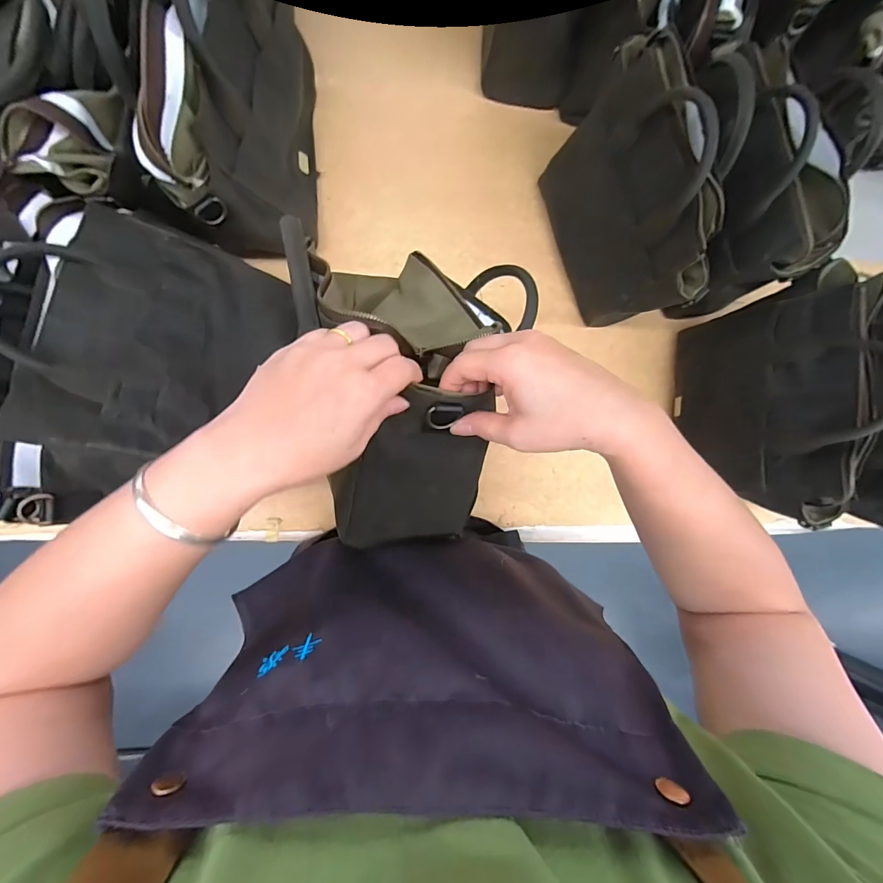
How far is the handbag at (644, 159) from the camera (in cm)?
50.6
